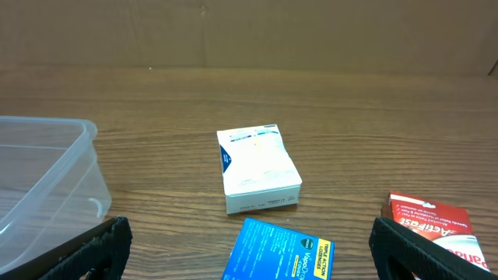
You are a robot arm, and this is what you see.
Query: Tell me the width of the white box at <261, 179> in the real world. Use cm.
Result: 7.7
